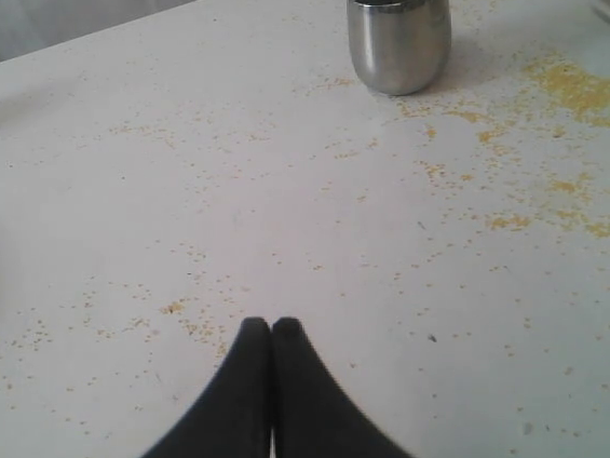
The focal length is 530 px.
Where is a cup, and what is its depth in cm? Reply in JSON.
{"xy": [400, 19], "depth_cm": 35.8}
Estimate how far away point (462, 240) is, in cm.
29.3
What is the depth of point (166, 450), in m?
0.07
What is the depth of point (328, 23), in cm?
52.9
